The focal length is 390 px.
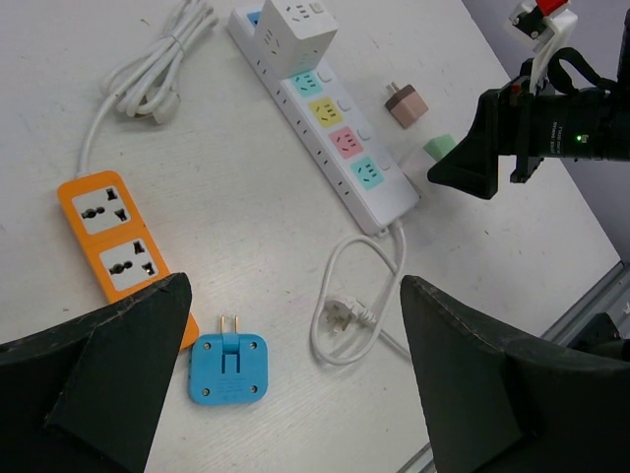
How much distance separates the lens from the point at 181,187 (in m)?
0.370

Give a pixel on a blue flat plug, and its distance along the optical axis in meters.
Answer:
[228, 368], 0.320 meters

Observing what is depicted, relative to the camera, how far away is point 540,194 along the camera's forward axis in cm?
61.2

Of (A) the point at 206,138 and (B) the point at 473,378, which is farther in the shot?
(A) the point at 206,138

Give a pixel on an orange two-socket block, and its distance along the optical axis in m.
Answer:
[119, 241], 0.302 m

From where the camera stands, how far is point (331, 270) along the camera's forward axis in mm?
406

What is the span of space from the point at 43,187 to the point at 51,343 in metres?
0.299

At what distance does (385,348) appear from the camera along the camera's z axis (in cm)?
40.5

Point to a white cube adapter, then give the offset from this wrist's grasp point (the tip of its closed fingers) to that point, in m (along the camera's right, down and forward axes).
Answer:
(293, 30), offset (-0.008, -0.221, 0.225)

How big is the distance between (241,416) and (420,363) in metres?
0.249

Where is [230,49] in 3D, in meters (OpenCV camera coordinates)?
(-0.090, -0.222, 0.449)

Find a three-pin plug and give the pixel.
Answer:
(345, 317)

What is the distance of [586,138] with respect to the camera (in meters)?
0.324

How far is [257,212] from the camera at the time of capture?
1.297 feet

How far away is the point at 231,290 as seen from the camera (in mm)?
358

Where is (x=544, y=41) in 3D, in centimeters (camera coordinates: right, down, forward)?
(19.8, -16.6, 31.9)

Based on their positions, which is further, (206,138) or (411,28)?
(411,28)

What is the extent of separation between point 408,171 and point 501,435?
0.460m

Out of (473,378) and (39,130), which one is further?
(39,130)

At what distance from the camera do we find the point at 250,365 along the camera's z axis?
0.328 metres

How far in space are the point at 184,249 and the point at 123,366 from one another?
0.862ft
